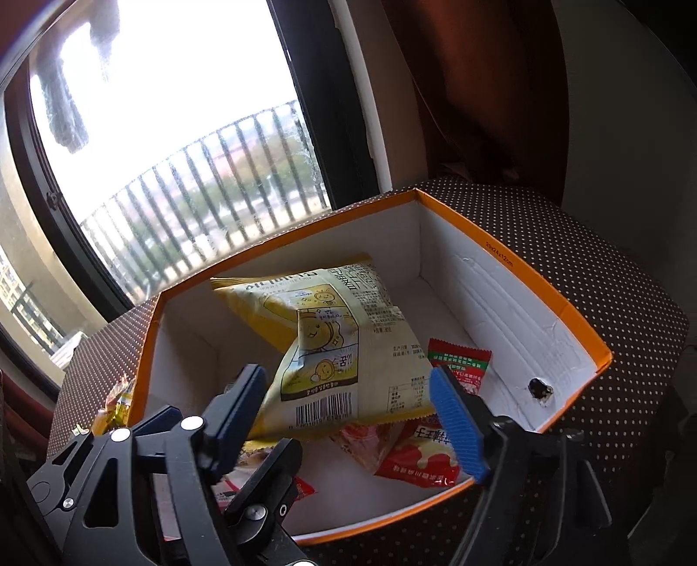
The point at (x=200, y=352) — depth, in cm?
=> Roughly 25.1 centimetres.
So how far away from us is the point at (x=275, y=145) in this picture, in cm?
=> It's 55.8 centimetres away.
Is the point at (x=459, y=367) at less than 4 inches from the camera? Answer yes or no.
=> No
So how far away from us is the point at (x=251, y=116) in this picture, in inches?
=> Depth: 19.3 inches.
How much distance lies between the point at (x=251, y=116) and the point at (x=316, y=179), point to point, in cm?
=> Around 23.8 centimetres, point to point.
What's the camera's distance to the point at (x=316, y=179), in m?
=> 0.652 metres.
